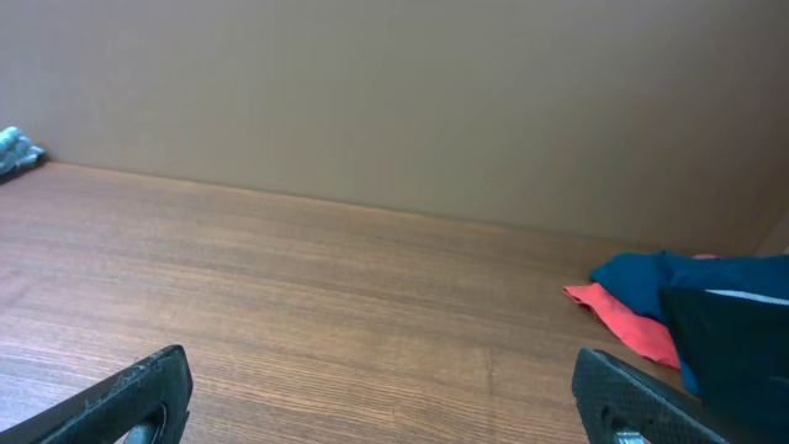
If I pad the canvas so the black garment at (730,331) ends up centred, which side needs the extra padding, right or left? -> right
Which side border of the image, left or right, has more space between it and the red garment at (639,331)? -> left
